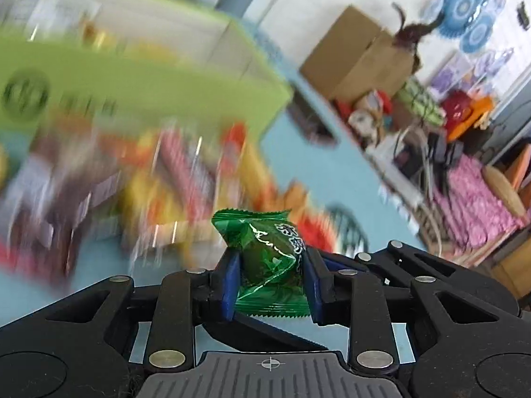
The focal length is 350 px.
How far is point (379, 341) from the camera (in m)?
0.066
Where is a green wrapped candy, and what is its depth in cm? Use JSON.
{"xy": [267, 255], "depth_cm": 13.3}
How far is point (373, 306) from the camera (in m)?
0.081
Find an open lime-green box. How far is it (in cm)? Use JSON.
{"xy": [116, 66], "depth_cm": 22.1}
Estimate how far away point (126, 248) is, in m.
0.222
